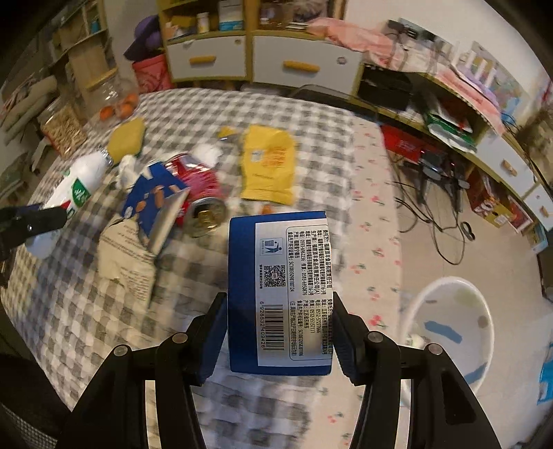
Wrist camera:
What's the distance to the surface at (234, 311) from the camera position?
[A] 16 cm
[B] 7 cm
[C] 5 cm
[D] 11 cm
D
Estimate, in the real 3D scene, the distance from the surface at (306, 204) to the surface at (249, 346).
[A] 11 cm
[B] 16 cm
B
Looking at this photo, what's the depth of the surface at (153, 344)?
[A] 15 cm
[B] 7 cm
A
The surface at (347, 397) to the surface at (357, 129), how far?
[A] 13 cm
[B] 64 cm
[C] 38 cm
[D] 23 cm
C
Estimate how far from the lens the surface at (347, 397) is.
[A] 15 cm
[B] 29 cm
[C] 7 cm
A
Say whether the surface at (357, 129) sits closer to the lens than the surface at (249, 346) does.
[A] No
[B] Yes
A
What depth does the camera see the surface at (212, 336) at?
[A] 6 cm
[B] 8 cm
B
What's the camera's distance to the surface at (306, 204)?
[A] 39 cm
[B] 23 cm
B
